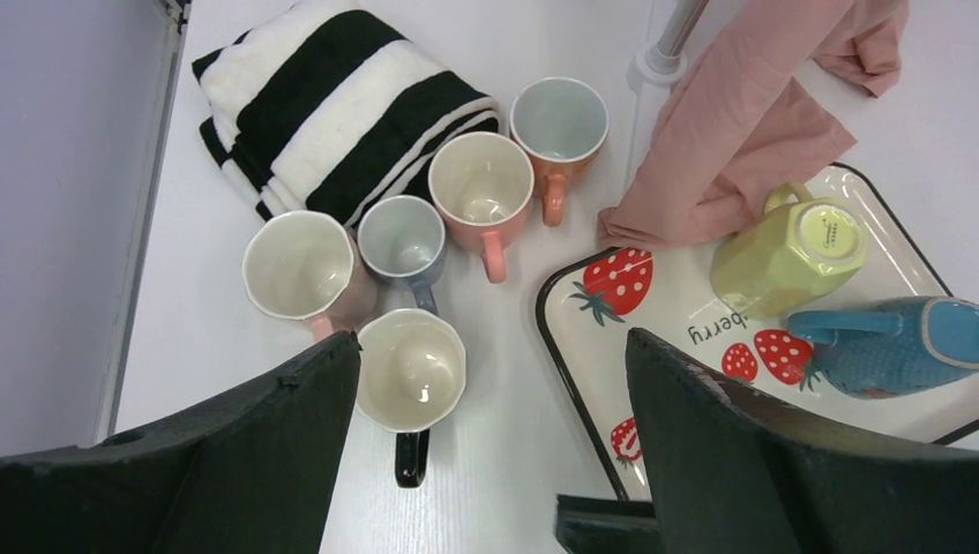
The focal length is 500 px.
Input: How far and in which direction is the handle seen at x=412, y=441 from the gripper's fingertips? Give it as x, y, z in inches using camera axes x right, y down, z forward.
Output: (-2.2, 3.6, 7.3)
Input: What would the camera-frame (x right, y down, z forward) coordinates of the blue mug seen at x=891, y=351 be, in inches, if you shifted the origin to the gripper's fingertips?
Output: (11.6, 1.4, 8.6)
